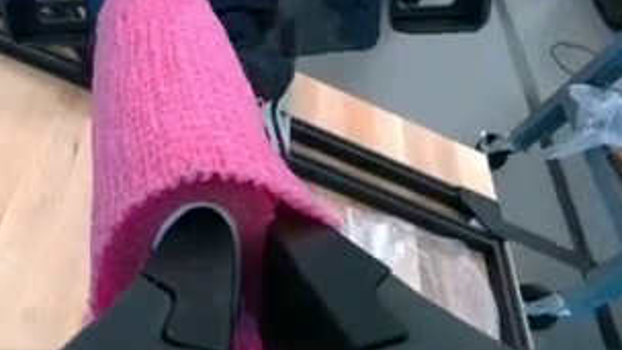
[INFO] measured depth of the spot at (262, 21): 236 mm
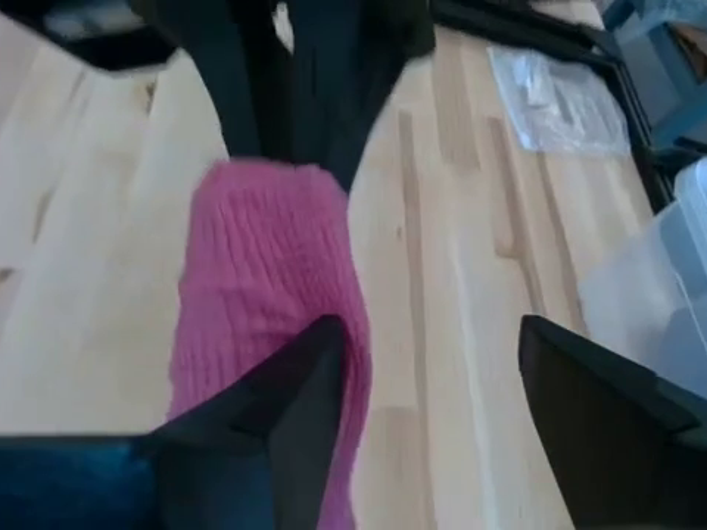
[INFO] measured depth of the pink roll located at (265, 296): 105 mm
